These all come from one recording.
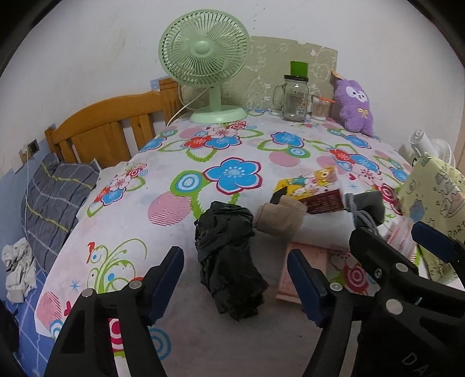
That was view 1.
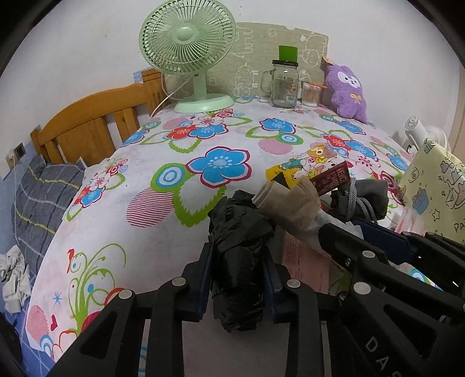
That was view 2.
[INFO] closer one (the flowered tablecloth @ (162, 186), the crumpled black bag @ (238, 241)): the crumpled black bag
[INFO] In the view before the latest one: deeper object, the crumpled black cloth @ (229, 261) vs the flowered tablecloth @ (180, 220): the flowered tablecloth
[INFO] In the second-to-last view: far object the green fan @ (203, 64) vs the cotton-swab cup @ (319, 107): the cotton-swab cup
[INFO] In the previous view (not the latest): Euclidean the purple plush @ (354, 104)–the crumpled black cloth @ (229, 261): 60.3 cm
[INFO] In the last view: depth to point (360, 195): 12.7 cm
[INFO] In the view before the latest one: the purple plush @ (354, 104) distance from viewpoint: 41.4 cm
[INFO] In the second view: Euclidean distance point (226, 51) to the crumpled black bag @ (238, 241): 41.6 cm
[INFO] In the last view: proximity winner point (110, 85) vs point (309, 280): point (309, 280)
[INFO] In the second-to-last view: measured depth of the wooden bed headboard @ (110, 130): 60.9 cm
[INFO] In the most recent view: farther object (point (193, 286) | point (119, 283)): point (119, 283)
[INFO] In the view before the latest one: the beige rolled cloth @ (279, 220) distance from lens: 14.8 cm
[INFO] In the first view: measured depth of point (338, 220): 14.0 cm
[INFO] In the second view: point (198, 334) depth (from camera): 9.4 cm
